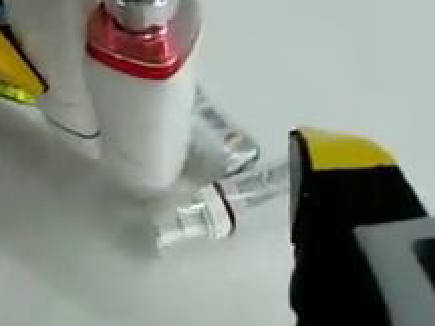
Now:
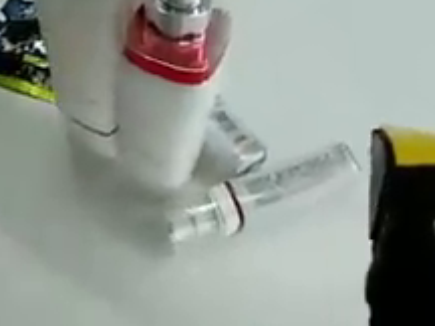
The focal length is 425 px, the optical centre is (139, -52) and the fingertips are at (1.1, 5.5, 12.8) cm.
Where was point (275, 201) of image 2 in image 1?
[267, 199]
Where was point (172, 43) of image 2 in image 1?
[135, 37]
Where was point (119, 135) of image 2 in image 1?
[101, 137]
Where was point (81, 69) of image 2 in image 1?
[52, 69]
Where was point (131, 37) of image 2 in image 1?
[93, 32]
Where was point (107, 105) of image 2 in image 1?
[86, 106]
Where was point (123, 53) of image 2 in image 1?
[86, 50]
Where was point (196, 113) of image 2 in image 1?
[171, 110]
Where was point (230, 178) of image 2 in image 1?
[219, 177]
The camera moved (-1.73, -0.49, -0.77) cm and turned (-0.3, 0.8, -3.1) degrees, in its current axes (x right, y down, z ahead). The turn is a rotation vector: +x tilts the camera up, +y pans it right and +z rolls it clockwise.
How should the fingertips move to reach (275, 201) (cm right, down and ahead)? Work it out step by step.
Same point in image 1: (267, 199)
Lens distortion: too large to triangulate
Depth ≈ 18.9 cm
Right of the camera ≈ 7.2 cm
Down from the camera ≈ 13.5 cm
From the fingertips = (right, down, depth) - fingertips = (7.2, 13.5, 18.9) - (1.1, 5.5, 12.8) = (6.1, 8.0, 6.1) cm
Between the fingers? no
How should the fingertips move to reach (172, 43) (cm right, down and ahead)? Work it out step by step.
Same point in image 1: (135, 37)
Lens distortion: small
With the camera's turn undone = (135, 37) rotated by (0.3, -0.8, 3.1) degrees = (124, 34)
Shift in x = 124 - 172 = -48 px
Pixels from centre = 124 - 139 = -15 px
Depth = (focal length × move right - pixels from centre × move ahead) / shift = (425 × (-1.73) - (-15) × (-0.77)) / (-48) = (-735.25 - 11.55) / (-48) = -746.8 / (-48) = 15.6 cm
Right of the camera = (x - centre x) × depth / focal length = (172 - 139) × 15.6 / 425 = 1.2 cm
Down from the camera = (y - centre y) × depth / focal length = (43 - (-52)) × 15.6 / 425 = 3.5 cm
From the fingertips = (right, down, depth) - fingertips = (1.2, 3.5, 15.6) - (1.1, 5.5, 12.8) = (0.1, -2.0, 2.8) cm
Between the fingers? no
